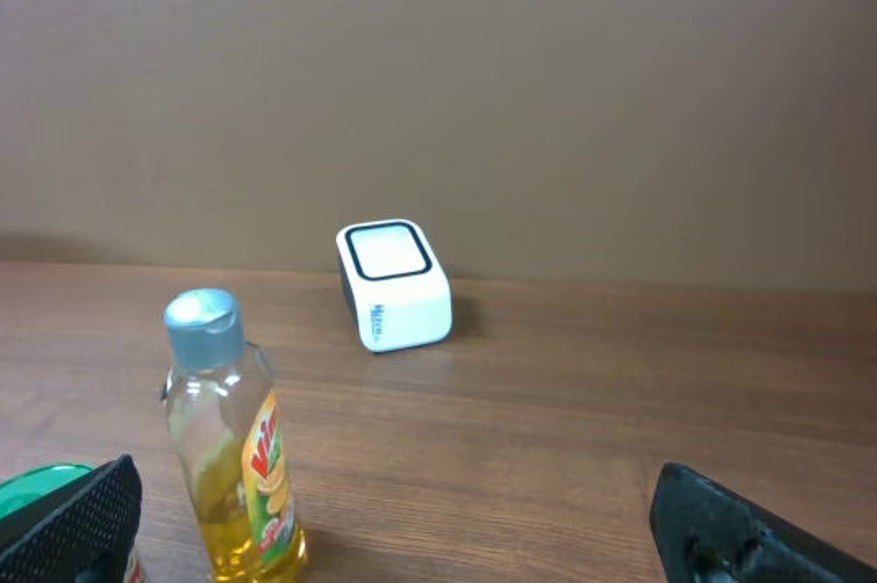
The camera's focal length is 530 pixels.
Which way would a fan aimed from the white barcode scanner located at x=395, y=285 at the bottle located at x=222, y=403 push the air, right or left as seen by the camera?
[1] right
[2] left
[2]
If a sheet slid horizontally across the camera's lens and covered the white barcode scanner located at x=395, y=285 before the bottle located at x=222, y=403, which side did it come in from, left or right?
[1] left
[2] right
[2]
If this photo were flipped upside down, would the bottle located at x=222, y=403 appear below the white barcode scanner located at x=395, y=285?
[1] no
[2] yes
[1]
If both were the same real size, which would look bigger in the photo: the bottle located at x=222, y=403 or the white barcode scanner located at x=395, y=285?
[1] the bottle
[2] the white barcode scanner
[1]
